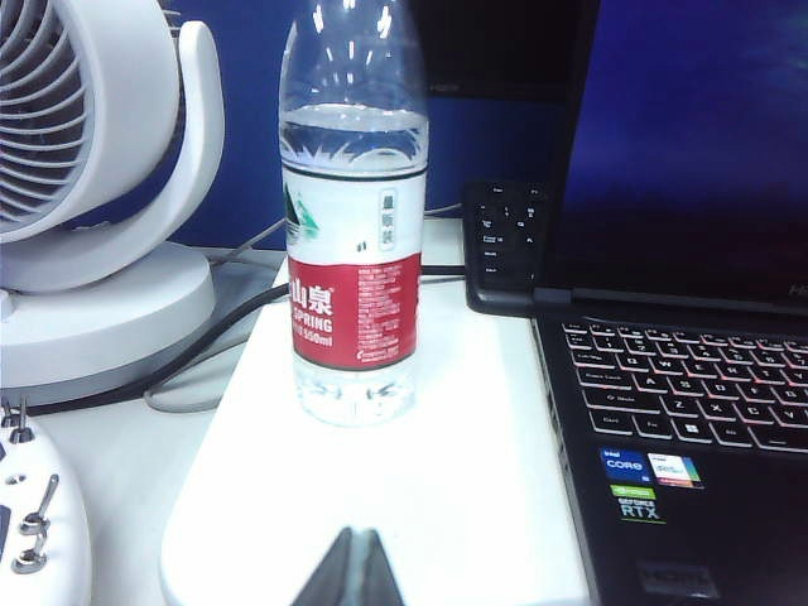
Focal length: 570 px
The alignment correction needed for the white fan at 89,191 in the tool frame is 17.9 cm to the left and 2.4 cm down.
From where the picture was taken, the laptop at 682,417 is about 27.8 cm away.
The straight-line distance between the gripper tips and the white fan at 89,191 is 31.1 cm.
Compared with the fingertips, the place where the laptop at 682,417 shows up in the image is higher.
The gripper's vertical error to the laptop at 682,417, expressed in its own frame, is 10.3 cm down.
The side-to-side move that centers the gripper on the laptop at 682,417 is 13.7 cm to the right.
